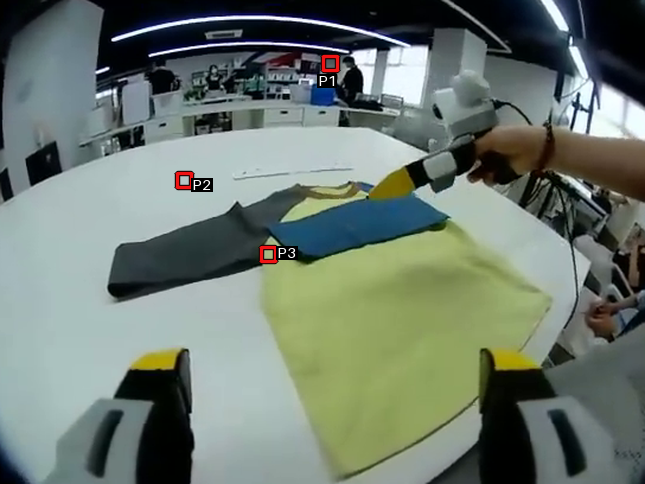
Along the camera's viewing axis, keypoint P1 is 5863 mm out.
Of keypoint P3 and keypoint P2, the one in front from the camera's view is keypoint P3.
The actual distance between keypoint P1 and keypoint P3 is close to 7586 mm.
